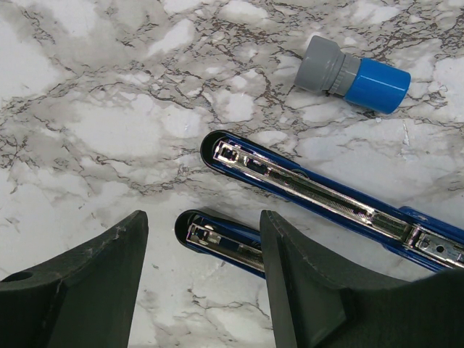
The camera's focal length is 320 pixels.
1. Say whether the blue-capped cylinder is less than 5.5 centimeters from the pincer tips. True or false?
False.
